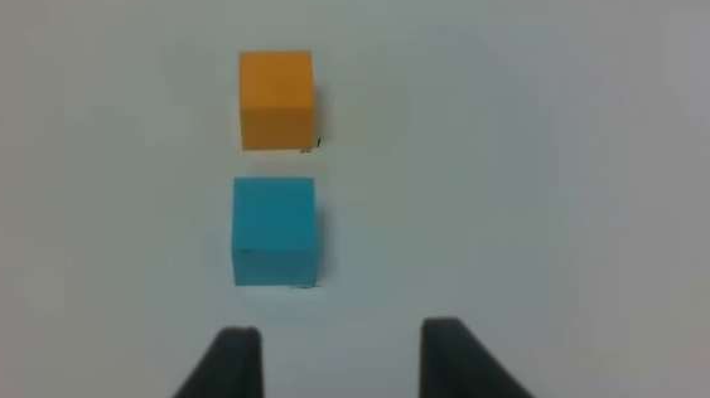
**Question:** If the end effector travels 0.6 m straight along where it's pointed, does it stop short of the orange cube located at (x=276, y=90)?
**Answer:** Nope

**Question:** If the end effector travels 0.35 m straight along where it's pointed, does it stop short of the blue matte cube located at (x=274, y=244)?
**Answer:** Nope

**Question:** How far sideways must you move the gripper to be aligned with the blue matte cube located at (x=274, y=244) in m?
**Answer:** 0.012 m left

